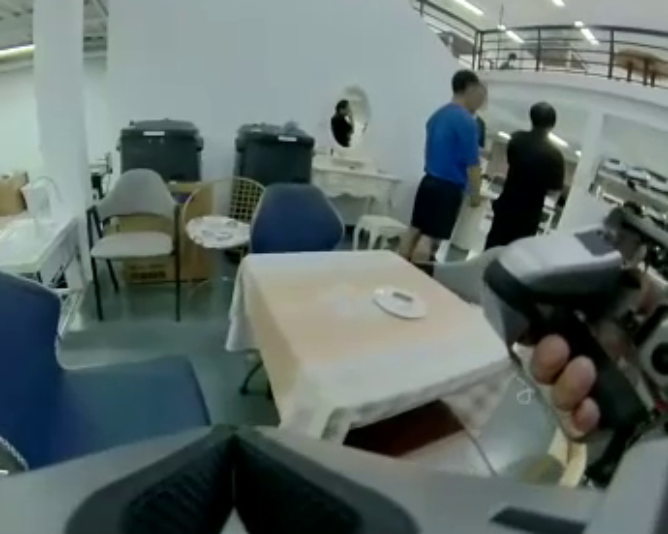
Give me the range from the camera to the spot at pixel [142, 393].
approximately 578 millimetres
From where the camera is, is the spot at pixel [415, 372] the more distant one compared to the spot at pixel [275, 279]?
no
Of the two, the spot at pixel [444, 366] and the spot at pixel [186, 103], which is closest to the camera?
the spot at pixel [444, 366]
